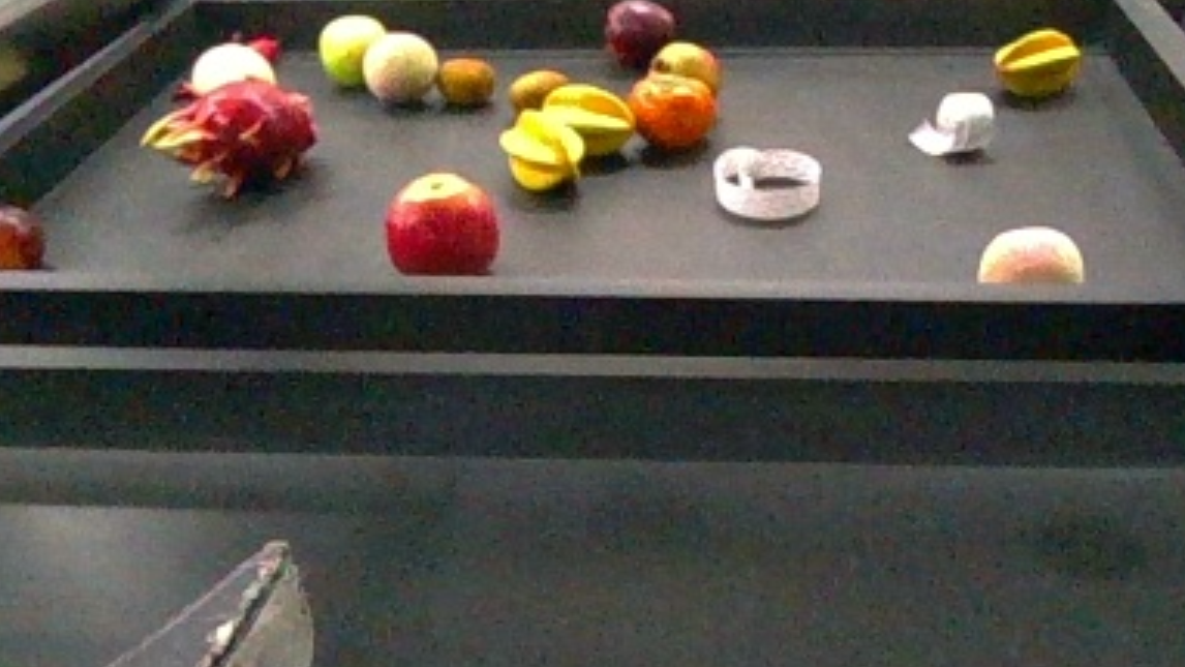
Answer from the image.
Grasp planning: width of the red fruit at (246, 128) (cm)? 9.1
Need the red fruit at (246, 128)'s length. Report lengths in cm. 13.1
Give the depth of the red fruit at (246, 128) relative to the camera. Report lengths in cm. 116.4
